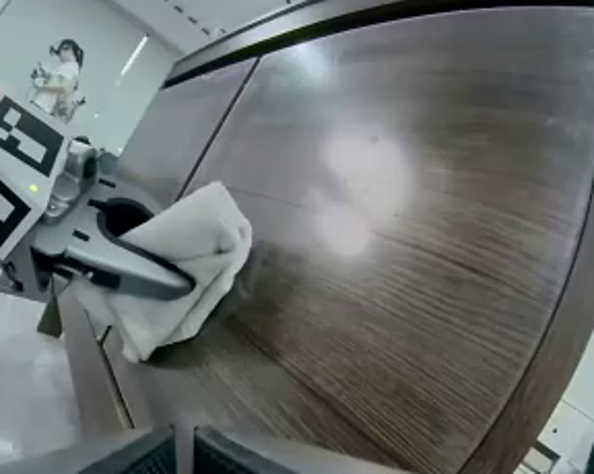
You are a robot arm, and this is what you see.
Prompt: State how much farther from the camera the surface at (242, 60) is than the surface at (223, 336). In centimeters, please. Reply in plain English.
Response: The additional distance from the camera to the surface at (242, 60), beyond the surface at (223, 336), is 25.3 centimetres.

Prompt: closest to cam between the surface at (62, 407) and the surface at (17, 235)? Reply in plain English.
Response: Between the surface at (62, 407) and the surface at (17, 235), the one that comes first in depth is the surface at (17, 235).

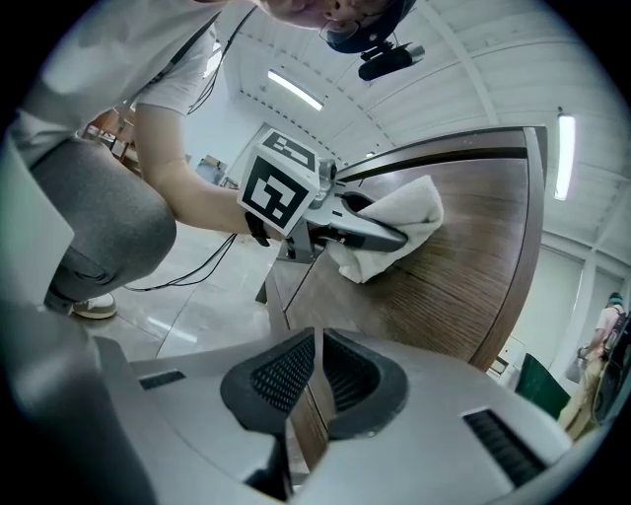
Prompt: State how much farther from the camera the surface at (214, 160) is than the surface at (223, 216). In centimeters, please. Reply in plain English.
Response: The additional distance from the camera to the surface at (214, 160), beyond the surface at (223, 216), is 305.4 centimetres.

Prompt: closest to cam between the surface at (287, 281) and the surface at (264, 298)? Reply in plain English.
Response: Between the surface at (287, 281) and the surface at (264, 298), the one that comes first in depth is the surface at (287, 281).

